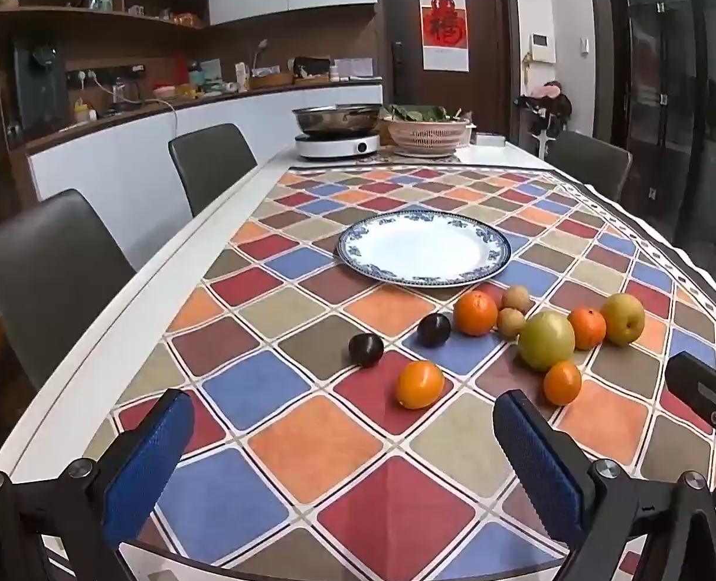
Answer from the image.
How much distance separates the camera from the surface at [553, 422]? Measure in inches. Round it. From the lens, the surface at [553, 422] is about 9 inches away.
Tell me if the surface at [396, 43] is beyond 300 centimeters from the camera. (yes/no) no
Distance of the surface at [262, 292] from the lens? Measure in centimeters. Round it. The depth of the surface at [262, 292] is 39 centimeters.
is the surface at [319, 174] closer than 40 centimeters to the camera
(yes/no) no
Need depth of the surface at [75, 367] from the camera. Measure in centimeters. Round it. In this image, the depth of the surface at [75, 367] is roughly 28 centimeters.
